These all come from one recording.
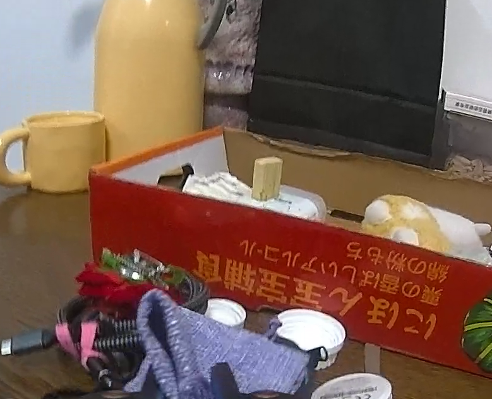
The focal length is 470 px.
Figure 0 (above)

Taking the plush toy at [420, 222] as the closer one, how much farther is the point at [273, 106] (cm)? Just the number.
30.3
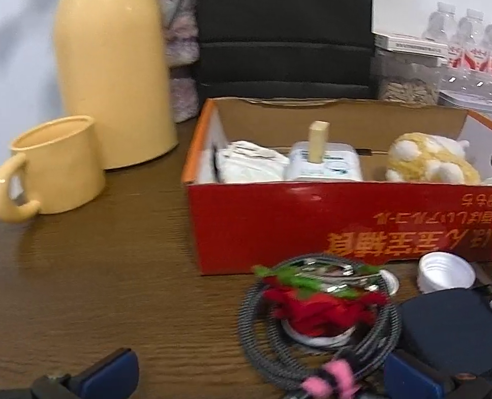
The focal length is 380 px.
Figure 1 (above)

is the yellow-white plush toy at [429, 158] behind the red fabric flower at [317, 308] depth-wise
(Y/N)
Y
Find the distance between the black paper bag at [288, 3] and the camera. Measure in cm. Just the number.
49.9
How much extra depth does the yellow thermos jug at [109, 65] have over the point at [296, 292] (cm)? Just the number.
20.8
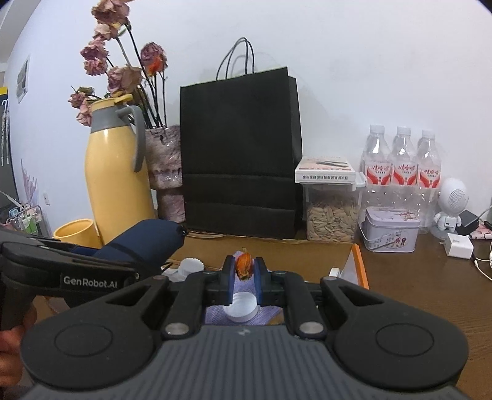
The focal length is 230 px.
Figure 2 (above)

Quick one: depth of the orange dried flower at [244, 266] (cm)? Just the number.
12.9
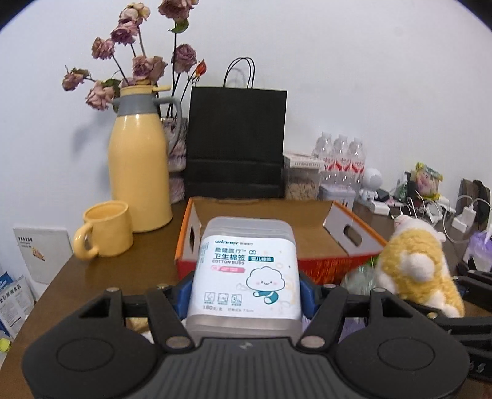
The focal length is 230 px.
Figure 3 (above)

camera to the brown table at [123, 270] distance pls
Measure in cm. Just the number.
34.5
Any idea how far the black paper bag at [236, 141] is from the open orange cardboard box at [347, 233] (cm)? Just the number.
35.4
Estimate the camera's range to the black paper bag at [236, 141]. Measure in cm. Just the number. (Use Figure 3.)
57.2
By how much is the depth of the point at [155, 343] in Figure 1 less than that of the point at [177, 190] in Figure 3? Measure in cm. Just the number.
42.0
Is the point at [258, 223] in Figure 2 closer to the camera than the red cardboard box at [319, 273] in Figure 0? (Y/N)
N
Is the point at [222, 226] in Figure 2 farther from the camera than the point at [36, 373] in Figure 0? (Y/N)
Y
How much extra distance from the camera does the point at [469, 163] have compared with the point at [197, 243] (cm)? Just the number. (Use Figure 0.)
25.1
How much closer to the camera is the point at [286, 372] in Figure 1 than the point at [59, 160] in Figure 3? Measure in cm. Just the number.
45.7
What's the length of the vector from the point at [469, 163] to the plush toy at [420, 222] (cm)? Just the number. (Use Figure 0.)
26.7
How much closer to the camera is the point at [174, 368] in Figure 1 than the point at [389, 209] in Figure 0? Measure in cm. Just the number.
16.2
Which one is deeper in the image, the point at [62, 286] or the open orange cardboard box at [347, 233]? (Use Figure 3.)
open orange cardboard box at [347, 233]
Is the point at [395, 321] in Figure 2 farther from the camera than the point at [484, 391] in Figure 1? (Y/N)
N
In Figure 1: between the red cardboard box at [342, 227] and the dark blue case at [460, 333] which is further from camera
red cardboard box
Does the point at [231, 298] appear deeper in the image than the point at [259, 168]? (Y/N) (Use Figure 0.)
N
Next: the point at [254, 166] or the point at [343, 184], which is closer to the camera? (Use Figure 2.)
point at [343, 184]
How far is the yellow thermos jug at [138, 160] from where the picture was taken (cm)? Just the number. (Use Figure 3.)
41.2
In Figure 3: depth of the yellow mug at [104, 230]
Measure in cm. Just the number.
35.4
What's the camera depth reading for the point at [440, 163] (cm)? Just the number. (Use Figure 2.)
34.8
